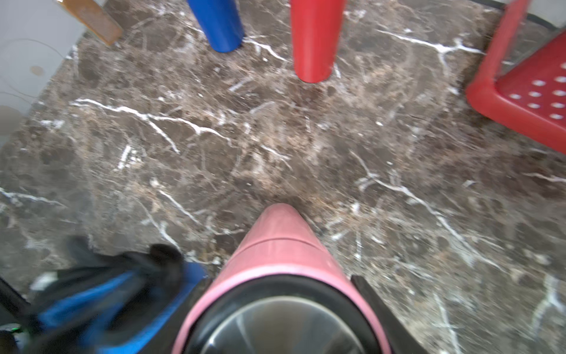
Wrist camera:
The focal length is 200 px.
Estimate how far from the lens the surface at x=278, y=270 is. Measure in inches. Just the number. 2.4
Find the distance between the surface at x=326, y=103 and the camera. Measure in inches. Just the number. 12.1
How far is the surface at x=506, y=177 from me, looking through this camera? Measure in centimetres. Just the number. 26.2
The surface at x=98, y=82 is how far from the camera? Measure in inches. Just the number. 14.1
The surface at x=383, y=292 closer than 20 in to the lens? Yep.
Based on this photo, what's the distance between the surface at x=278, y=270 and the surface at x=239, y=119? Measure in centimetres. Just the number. 28.7
